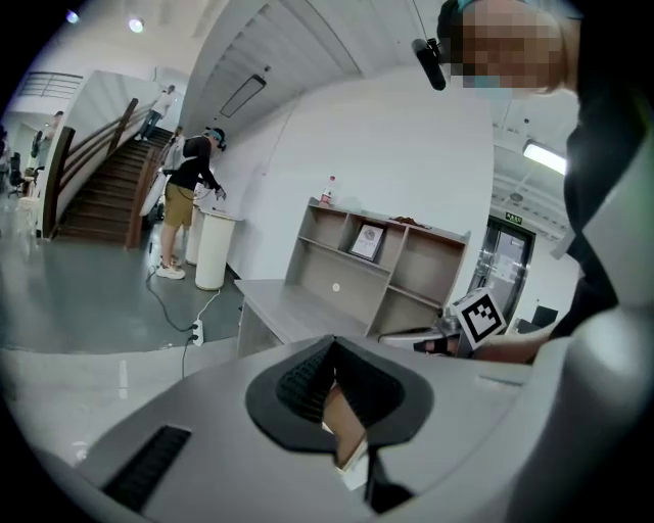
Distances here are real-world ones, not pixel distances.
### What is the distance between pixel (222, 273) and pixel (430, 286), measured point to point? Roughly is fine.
The distance is about 178cm.

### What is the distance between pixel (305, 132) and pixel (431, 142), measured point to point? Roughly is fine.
The distance is about 122cm.

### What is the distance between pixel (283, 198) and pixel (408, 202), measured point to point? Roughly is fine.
The distance is about 107cm.

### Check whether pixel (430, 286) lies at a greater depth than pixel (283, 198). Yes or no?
No

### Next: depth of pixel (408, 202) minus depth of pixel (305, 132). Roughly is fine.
Close to -54cm.

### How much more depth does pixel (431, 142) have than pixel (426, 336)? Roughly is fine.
I'd say 49cm.

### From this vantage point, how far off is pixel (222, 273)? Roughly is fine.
That's 142cm.

